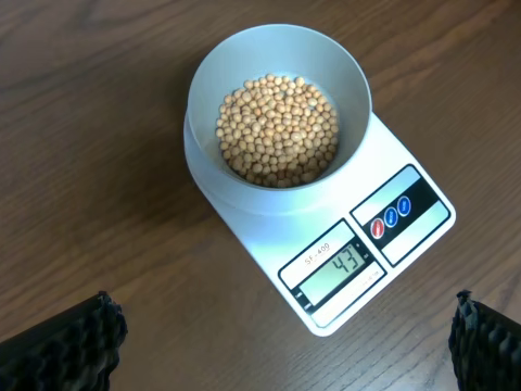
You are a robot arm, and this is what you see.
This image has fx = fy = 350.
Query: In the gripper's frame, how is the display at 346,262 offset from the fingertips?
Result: right: 4.4 centimeters, down: 9.3 centimeters, forward: 15.1 centimeters
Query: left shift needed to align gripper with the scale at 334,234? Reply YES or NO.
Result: NO
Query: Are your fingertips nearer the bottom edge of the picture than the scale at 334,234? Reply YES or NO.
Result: YES
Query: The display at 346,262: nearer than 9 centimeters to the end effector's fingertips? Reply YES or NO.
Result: NO
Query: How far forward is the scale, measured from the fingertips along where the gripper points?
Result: approx. 16.2 centimeters
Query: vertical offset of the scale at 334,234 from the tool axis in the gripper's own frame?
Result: down: 7.4 centimeters
